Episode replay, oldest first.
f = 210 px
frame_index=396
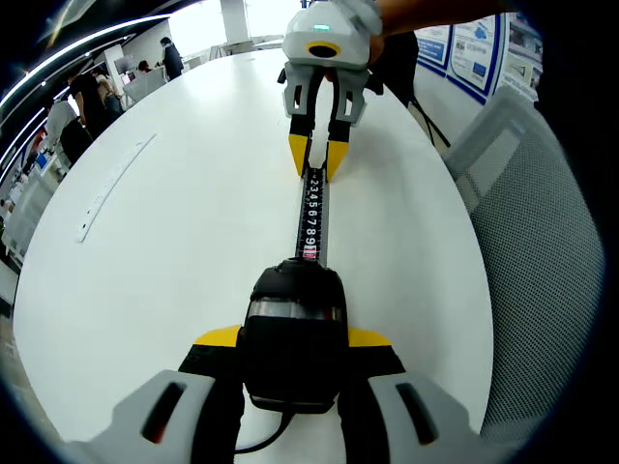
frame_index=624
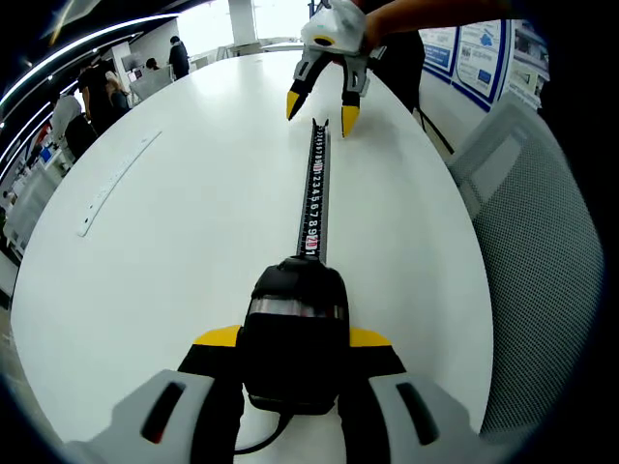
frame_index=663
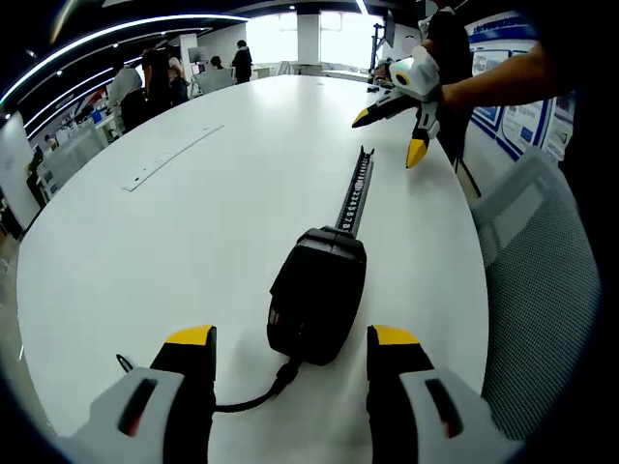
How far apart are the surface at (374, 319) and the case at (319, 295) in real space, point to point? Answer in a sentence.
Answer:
The distance separating the surface at (374, 319) and the case at (319, 295) is roughly 9.4 centimetres.
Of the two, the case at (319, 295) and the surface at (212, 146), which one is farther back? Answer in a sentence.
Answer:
Comparing the surface at (212, 146) and the case at (319, 295), the more distant object is the surface at (212, 146).
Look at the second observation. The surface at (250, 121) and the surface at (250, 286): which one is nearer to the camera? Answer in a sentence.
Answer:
For the surface at (250, 121) versus the surface at (250, 286), closer to the camera is the surface at (250, 286).
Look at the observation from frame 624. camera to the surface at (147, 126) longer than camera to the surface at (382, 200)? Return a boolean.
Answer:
True
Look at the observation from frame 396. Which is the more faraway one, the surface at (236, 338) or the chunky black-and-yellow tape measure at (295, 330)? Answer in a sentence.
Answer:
When the surface at (236, 338) and the chunky black-and-yellow tape measure at (295, 330) are compared by camera distance, the farther is the surface at (236, 338).
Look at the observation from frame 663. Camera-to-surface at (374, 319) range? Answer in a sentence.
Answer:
The surface at (374, 319) has a depth from the camera of 15.3 centimetres.
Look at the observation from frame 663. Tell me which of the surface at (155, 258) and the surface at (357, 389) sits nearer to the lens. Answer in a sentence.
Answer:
Weighing the surface at (155, 258) against the surface at (357, 389) for camera distance, the nearer is the surface at (357, 389).
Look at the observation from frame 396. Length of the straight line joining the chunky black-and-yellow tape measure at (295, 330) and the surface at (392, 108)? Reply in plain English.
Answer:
Straight-line distance, the chunky black-and-yellow tape measure at (295, 330) to the surface at (392, 108): 46.2 centimetres.
